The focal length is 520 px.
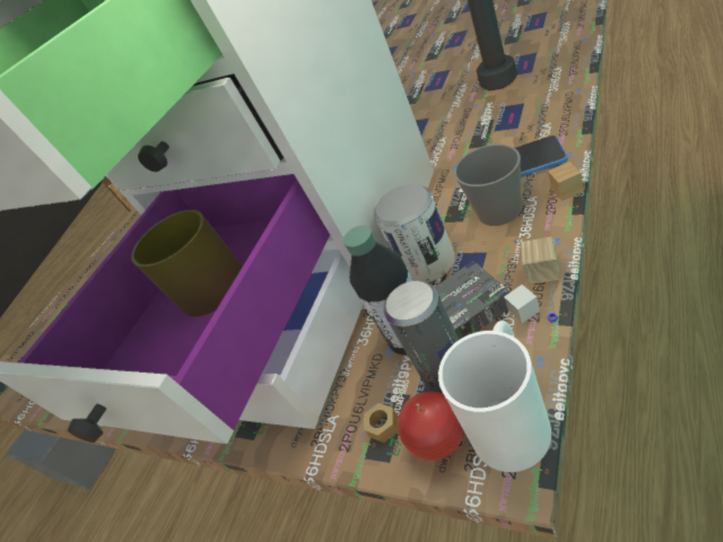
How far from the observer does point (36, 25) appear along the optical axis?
542 mm

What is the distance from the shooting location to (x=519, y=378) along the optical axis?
18.59 inches

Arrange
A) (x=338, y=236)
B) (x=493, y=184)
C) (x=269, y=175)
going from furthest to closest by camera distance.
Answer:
(x=493, y=184), (x=338, y=236), (x=269, y=175)

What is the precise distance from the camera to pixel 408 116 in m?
0.749

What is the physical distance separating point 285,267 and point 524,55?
718mm

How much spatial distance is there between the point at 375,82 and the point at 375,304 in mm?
300

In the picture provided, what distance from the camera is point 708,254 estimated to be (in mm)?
1588

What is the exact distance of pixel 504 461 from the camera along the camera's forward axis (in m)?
0.449

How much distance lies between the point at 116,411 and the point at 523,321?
410mm

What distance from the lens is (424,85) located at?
1.051 meters

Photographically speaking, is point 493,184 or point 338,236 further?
point 493,184

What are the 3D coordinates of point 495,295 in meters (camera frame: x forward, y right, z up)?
(0.572, 0.150, -0.027)

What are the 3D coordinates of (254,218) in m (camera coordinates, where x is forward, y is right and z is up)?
(0.675, -0.135, 0.067)

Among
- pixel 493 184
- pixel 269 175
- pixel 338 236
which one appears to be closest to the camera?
pixel 269 175

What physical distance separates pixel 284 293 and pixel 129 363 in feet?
0.645

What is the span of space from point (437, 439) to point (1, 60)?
536mm

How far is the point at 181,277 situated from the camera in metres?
0.548

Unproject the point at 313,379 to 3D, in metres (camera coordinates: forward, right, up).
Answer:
(0.566, -0.051, -0.117)

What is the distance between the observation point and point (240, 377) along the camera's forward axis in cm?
47.0

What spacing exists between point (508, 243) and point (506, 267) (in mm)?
41

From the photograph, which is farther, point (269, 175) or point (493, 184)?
point (493, 184)

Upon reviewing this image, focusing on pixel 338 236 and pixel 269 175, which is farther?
pixel 338 236

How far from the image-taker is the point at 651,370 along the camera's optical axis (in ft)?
4.642
